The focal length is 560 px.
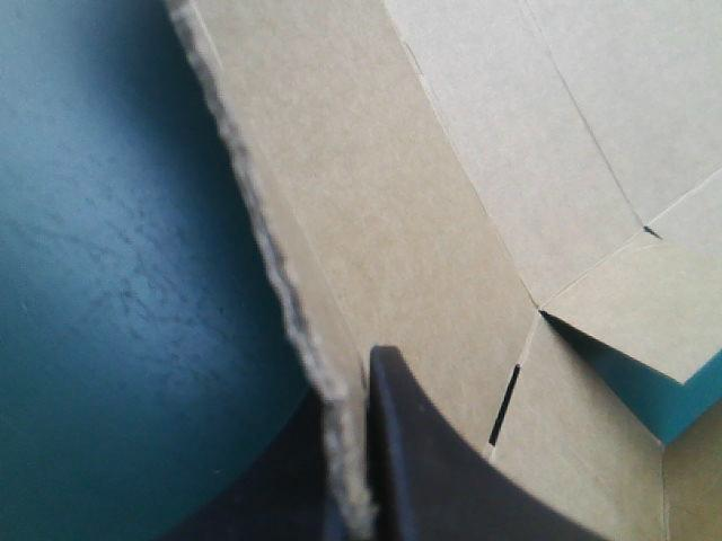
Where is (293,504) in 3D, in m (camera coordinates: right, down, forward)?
(-0.007, 0.031, 0.065)

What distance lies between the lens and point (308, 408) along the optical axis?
0.297 ft

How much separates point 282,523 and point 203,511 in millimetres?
11

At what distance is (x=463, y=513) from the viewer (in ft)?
0.204

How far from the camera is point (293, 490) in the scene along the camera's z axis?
0.069 metres

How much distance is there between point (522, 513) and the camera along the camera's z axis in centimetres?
6.2

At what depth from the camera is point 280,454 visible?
0.078 metres

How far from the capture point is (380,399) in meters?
0.094

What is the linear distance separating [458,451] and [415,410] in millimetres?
13

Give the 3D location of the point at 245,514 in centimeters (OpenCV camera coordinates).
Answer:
(-1.2, 3.1, 6.3)

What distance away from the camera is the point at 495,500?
0.065 meters

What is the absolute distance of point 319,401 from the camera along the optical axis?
93 mm

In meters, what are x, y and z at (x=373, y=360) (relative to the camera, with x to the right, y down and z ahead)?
(0.003, 0.023, 0.109)

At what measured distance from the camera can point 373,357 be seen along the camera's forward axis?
0.110 m
